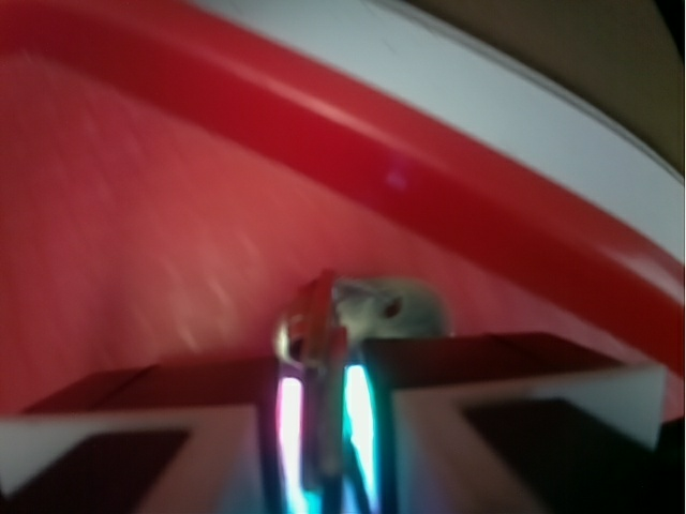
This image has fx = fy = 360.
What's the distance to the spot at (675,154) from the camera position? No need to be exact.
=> 0.10 metres.
